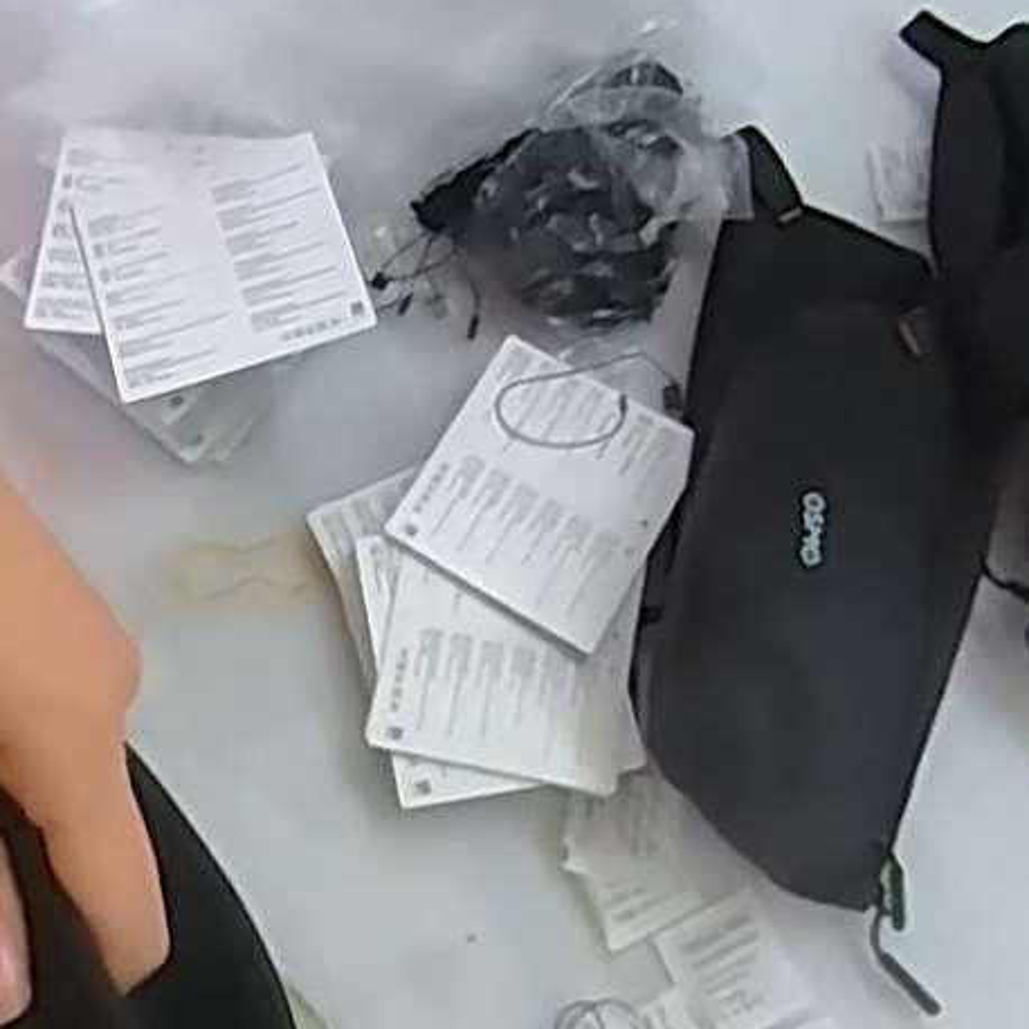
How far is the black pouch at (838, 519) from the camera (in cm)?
51.6
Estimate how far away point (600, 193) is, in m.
0.530
